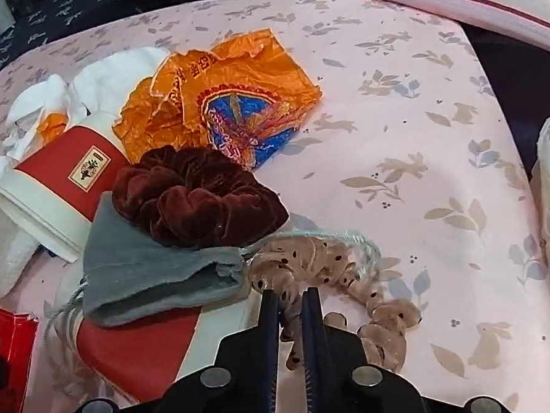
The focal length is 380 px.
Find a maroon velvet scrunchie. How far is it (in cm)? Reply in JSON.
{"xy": [188, 198], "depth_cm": 16.7}
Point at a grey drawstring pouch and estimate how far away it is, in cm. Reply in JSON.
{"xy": [136, 277], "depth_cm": 14.4}
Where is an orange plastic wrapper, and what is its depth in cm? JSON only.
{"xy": [239, 98], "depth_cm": 24.9}
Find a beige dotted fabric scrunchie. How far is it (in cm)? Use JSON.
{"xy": [287, 265], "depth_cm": 15.3}
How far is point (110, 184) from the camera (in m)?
0.21
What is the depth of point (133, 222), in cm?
17.3
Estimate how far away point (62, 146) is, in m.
0.20
